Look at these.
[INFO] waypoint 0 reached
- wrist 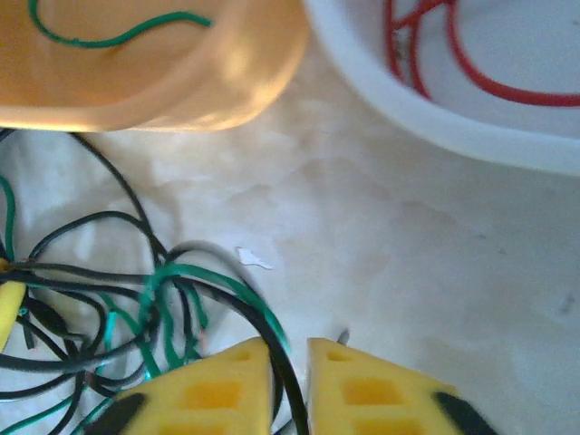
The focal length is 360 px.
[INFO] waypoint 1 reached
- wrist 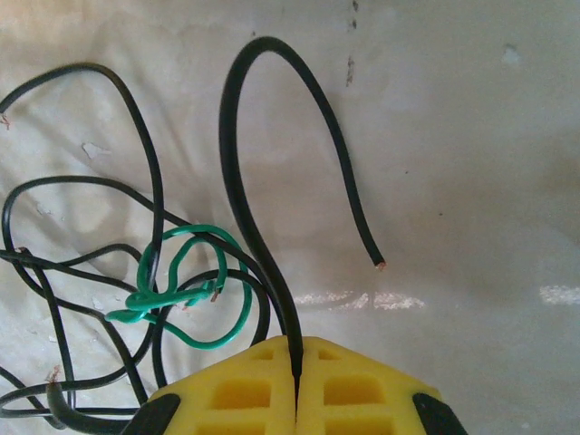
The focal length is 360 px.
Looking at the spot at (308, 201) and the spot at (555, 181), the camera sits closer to the spot at (555, 181).
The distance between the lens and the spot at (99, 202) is 6.2 in.
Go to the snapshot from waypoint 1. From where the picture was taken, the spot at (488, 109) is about 3.6 in away.
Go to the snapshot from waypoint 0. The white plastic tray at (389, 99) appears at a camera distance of 2.6 in.
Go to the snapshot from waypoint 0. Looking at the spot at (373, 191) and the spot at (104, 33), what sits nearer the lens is the spot at (373, 191).
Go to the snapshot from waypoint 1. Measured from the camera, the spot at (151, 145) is 5.3 in away.
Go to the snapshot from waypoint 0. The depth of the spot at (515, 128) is 4.5 in.
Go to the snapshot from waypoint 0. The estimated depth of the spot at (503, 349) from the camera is 4.8 in.
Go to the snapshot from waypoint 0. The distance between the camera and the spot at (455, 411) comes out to 2.3 in.
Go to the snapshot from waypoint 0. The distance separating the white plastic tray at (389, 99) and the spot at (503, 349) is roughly 4.0 in.
